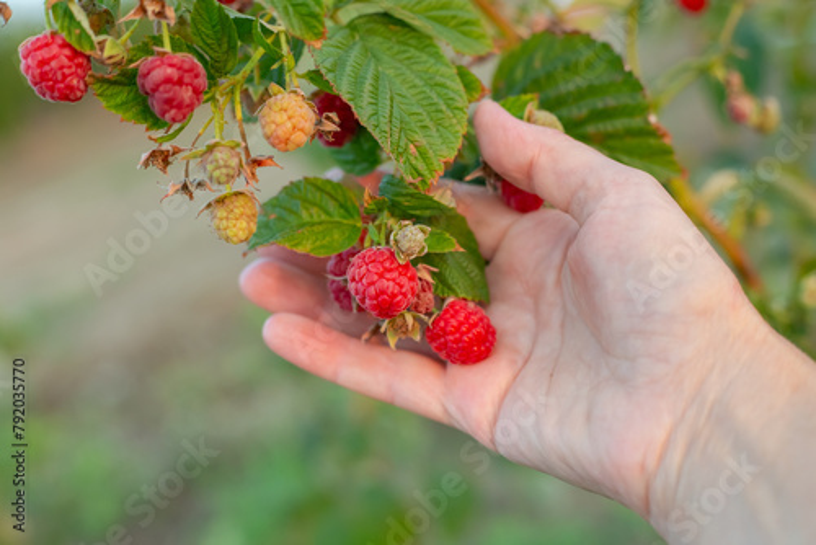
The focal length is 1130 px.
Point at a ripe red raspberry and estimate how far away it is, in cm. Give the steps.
Pixel: (54, 67)
Endpoints: (26, 39), (84, 95)
Size in the image = √((84 - 26)² + (95 - 39)²) = 81 px
Physical size ≈ 2.1 cm
Distance = focal length × physical size / size in the image = 1130 × 2.1 / 81 = 29.3 cm
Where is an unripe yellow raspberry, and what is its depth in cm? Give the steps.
Pixel: (288, 121)
Endpoints: (276, 149), (299, 92)
Size in the image = √((299 - 276)² + (149 - 92)²) = 61 px
Physical size ≈ 1.7 cm
Distance = focal length × physical size / size in the image = 1130 × 1.7 / 61 = 31.5 cm
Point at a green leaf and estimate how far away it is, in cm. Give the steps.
Pixel: (588, 98)
Endpoints: (519, 46), (681, 170)
Size in the image = √((681 - 519)² + (170 - 46)²) = 204 px
Physical size ≈ 7.0 cm
Distance = focal length × physical size / size in the image = 1130 × 7.0 / 204 = 38.8 cm
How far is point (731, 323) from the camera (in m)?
0.354
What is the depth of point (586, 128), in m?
0.393
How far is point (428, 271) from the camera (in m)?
0.361
